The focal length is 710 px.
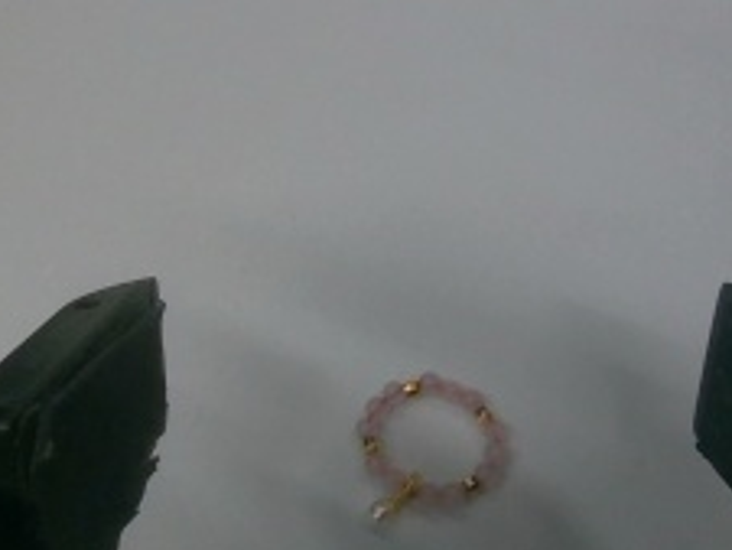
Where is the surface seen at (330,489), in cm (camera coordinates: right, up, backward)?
(-0.7, -4.1, -13.4)

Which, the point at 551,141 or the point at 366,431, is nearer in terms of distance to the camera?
the point at 366,431

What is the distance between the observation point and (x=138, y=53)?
8.16 inches

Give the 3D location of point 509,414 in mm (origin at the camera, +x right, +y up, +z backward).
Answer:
(28, -27, -138)

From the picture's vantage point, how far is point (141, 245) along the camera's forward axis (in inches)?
6.66

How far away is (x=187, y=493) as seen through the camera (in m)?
0.136

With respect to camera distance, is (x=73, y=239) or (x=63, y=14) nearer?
(x=73, y=239)

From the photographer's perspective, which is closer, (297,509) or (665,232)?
(297,509)

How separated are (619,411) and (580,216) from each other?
47 millimetres

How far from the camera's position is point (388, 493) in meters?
0.132

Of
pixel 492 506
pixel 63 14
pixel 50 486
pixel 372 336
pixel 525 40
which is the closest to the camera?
pixel 50 486

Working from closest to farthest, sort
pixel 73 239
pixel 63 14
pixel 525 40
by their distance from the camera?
pixel 73 239
pixel 525 40
pixel 63 14

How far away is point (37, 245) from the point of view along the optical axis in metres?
0.172

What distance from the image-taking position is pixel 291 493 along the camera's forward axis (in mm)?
134

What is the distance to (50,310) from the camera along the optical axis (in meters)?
0.162

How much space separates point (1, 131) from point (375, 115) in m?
0.105

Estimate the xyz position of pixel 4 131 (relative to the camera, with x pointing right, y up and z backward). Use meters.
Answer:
(-0.100, 0.040, -0.196)

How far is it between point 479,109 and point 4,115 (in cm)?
13.2

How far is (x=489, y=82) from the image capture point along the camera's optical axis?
18.7 cm

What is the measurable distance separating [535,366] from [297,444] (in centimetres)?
5.0

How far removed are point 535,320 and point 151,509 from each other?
0.086m

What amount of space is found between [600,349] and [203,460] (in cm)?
8.3

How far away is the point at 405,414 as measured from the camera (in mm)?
140
